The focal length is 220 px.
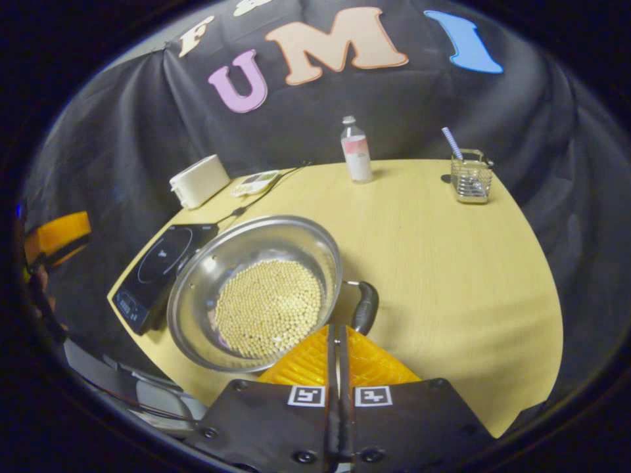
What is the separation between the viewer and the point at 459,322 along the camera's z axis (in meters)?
0.19

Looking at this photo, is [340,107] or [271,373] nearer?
[271,373]

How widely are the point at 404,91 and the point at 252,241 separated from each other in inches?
22.21

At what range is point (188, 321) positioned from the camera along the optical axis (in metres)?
0.26

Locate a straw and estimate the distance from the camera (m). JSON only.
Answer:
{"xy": [453, 144], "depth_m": 0.325}

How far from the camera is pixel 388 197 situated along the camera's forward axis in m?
0.43

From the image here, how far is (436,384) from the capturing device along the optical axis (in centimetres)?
5.6

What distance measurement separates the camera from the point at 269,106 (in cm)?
58.3

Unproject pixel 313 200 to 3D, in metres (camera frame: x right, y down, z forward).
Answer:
(-0.005, -0.099, 0.507)

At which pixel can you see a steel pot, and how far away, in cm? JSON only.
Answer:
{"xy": [243, 253], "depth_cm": 35.8}

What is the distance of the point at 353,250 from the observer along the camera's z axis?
13.47 inches

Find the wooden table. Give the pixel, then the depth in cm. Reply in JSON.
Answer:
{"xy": [453, 282], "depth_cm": 23.4}

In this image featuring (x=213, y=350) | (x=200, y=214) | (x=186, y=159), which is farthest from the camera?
(x=186, y=159)

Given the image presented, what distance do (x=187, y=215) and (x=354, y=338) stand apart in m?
0.84

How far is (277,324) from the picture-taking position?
256mm

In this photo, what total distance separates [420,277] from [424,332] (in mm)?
91

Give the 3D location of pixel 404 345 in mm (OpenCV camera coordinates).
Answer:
(100, 143, 196)

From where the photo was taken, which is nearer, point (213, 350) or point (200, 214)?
point (213, 350)

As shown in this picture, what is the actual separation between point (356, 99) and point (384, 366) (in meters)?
0.66

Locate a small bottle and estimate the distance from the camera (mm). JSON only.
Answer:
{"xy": [356, 151], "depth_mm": 449}

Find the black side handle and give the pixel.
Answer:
[365, 305]

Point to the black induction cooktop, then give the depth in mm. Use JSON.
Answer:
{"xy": [159, 261], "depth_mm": 422}

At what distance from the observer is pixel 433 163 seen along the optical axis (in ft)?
1.67
